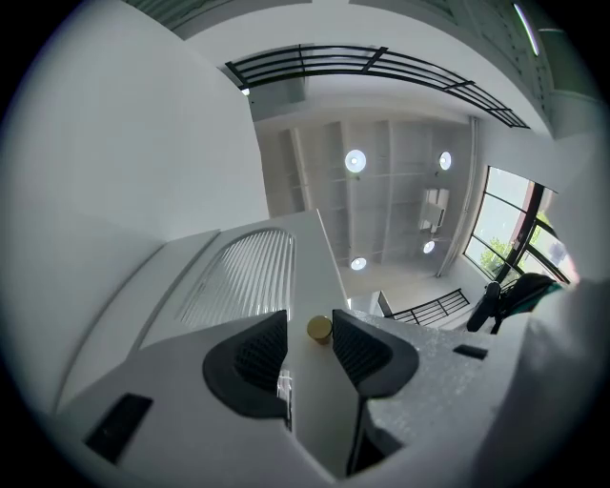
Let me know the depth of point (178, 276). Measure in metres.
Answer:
That's 0.22 m.
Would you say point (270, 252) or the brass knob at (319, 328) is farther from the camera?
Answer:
Looks like point (270, 252).
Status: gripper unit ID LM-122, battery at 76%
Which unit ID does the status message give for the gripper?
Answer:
LM-122
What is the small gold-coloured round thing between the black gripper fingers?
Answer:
A knob
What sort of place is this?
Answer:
It looks like a bright indoor space with white walls, a high ceiling and black railings.
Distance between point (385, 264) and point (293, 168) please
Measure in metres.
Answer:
Close to 5.40 m.
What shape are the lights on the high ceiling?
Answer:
The ceiling lights are round.
